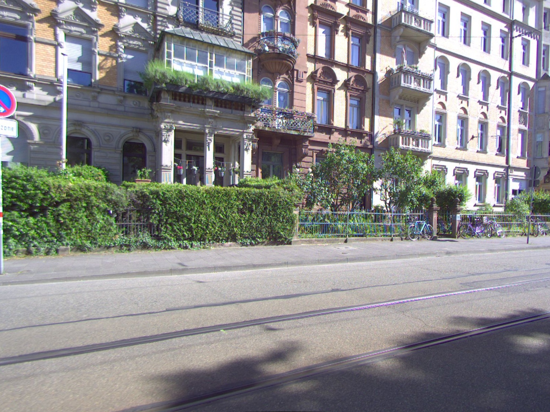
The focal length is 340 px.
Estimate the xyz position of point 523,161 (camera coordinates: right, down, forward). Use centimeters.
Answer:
(2186, -380, 2900)

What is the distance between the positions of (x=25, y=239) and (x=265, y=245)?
6.60 meters

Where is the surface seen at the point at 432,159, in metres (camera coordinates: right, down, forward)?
(11.33, -3.22, 24.02)

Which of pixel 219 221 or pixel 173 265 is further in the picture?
pixel 219 221

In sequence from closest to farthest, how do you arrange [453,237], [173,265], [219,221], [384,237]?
[173,265] < [219,221] < [384,237] < [453,237]

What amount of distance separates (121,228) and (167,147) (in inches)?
160

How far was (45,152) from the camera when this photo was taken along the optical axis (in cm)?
1401

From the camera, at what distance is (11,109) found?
707 cm

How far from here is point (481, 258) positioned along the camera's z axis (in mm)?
10473

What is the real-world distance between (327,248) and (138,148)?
12363mm

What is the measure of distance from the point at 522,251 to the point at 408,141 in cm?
1058

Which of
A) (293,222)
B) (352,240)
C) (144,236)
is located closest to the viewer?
(144,236)

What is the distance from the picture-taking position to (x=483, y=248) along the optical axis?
1297 centimetres

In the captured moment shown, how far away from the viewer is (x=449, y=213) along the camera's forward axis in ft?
55.9

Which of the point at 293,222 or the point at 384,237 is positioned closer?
the point at 293,222

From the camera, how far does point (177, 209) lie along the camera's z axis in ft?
34.0

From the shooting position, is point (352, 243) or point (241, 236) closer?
point (241, 236)

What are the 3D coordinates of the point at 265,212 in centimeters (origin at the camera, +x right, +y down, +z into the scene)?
(-31, 22, 1167)

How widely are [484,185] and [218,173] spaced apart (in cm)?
2269

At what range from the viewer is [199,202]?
418 inches

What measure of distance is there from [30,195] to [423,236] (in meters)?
14.0

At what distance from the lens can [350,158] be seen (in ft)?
50.8

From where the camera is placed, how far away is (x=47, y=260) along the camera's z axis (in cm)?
841
